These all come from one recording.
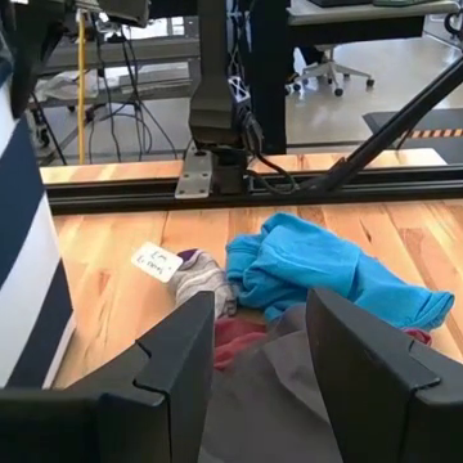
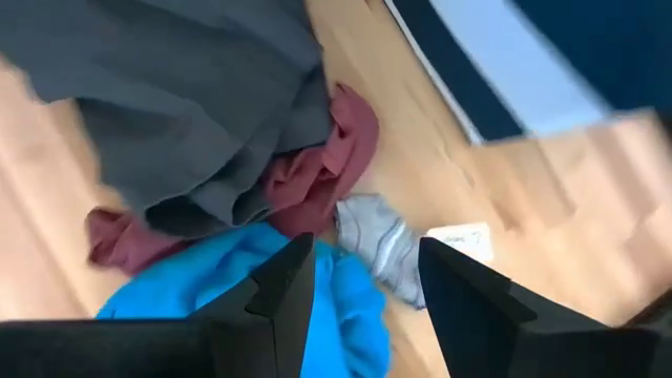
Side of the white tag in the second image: right.
